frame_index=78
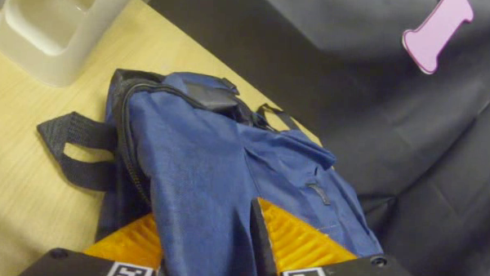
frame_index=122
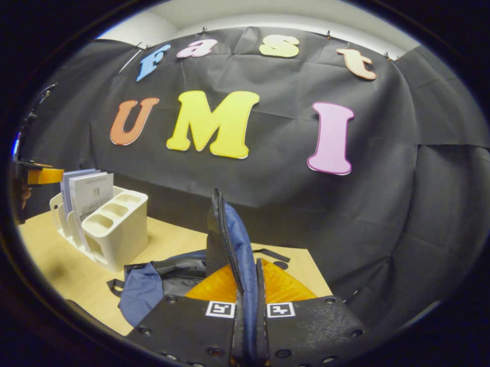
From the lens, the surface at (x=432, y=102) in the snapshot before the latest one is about 64.2cm away.
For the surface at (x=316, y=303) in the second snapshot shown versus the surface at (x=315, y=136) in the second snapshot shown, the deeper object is the surface at (x=315, y=136) in the second snapshot shown.
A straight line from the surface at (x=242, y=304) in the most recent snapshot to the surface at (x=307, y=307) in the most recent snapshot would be 3.5cm long.
